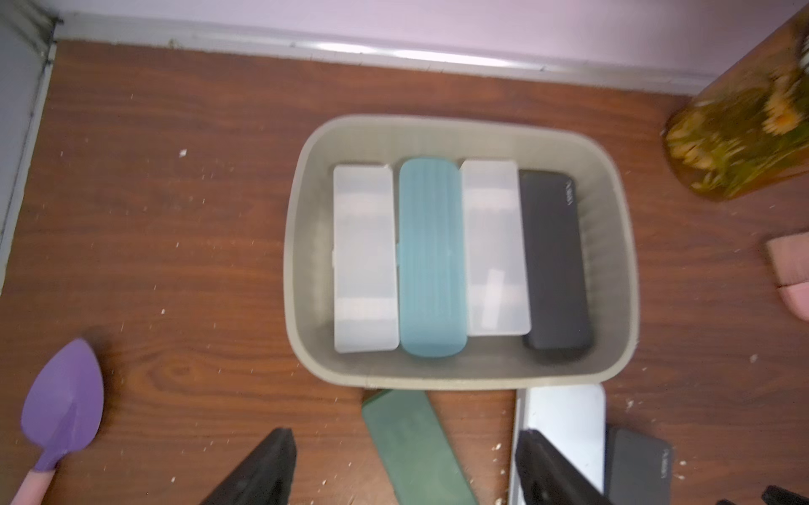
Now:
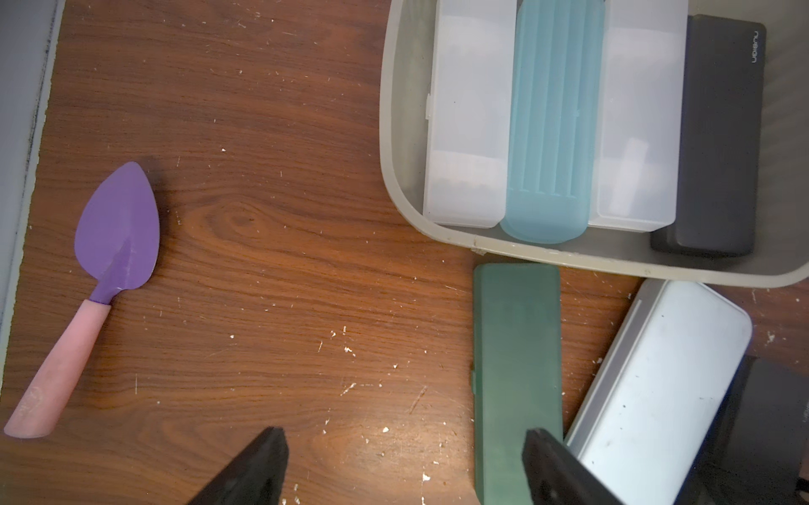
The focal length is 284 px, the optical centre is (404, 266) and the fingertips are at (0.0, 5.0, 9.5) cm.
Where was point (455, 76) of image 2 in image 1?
[350, 236]
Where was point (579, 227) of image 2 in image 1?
[461, 341]
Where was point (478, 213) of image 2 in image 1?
[378, 342]
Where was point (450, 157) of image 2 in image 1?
[350, 301]
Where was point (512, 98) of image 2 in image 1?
[396, 248]
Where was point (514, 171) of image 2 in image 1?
[405, 303]
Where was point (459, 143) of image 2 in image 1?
[357, 288]
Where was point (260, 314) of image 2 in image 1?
[199, 454]
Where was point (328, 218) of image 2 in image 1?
[257, 357]
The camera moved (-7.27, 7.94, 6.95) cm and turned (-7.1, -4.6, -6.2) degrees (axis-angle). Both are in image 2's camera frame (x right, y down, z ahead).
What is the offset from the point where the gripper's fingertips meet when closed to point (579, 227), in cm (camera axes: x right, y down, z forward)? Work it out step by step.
Match in image 1: (461, 341)
Lens distortion: small
Without the rotation = (461, 341) rotated by (7.1, 4.6, 6.2) degrees = (477, 312)
Disparity in x = 477 − 579 = -102 px
Pixels from centre = 477 − 404 = 73 px
Depth = (focal length × move right − pixels from centre × move ahead) / disparity = (284 × (-7.27) − 73 × 6.95) / (-102) = (-2064.68 − 507.35) / (-102) = -2572.03 / (-102) = 25.2 cm
Right of the camera ≈ 15.6 cm
Down from the camera ≈ -3.3 cm
Offset = (right, down, depth) − fingertips = (15.6, -3.3, 25.2) − (0.0, 5.0, 9.5) = (15.6, -8.3, 15.7) cm
Is that point where the fingertips would close? no
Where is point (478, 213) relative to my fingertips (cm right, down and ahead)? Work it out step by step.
Match in image 1: (378, 342)
Lens distortion: small, but non-square pixels can throw off triangulation
Depth by eye ≈ 23.9 cm
Right of the camera ≈ 6.2 cm
Down from the camera ≈ -4.2 cm
Offset = (right, down, depth) − fingertips = (6.2, -4.2, 23.9) − (0.0, 5.0, 9.5) = (6.2, -9.2, 14.4) cm
Is that point where the fingertips would close? no
